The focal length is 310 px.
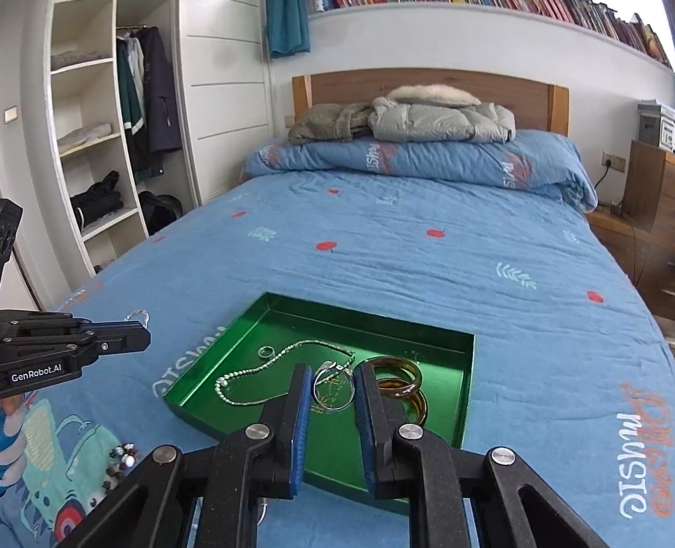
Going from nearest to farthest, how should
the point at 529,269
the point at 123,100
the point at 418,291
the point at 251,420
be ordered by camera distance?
the point at 251,420, the point at 418,291, the point at 529,269, the point at 123,100

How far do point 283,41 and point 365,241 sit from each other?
5.253ft

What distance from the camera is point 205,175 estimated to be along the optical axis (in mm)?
1457

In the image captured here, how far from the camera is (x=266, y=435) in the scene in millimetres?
68

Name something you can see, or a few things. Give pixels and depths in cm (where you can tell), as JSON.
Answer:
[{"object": "thin silver ring bangle", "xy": [334, 389]}, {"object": "bed", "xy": [416, 263], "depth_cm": 56.2}]

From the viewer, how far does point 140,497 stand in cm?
4.3

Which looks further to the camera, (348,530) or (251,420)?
(251,420)

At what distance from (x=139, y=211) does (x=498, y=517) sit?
154.0 centimetres

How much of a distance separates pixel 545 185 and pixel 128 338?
4.283 ft

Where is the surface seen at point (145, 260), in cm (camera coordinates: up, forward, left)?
(4.2, 68.3, 49.8)

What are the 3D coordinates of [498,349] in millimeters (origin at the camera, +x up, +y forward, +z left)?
(-98, 358, -216)

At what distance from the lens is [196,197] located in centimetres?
146.7

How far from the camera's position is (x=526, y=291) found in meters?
0.469

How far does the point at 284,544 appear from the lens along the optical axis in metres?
0.174

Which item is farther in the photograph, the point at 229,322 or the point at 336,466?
the point at 229,322

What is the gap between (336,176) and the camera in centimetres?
121.8

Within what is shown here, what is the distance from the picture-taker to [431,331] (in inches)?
14.13

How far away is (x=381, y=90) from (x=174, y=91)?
1.090 meters
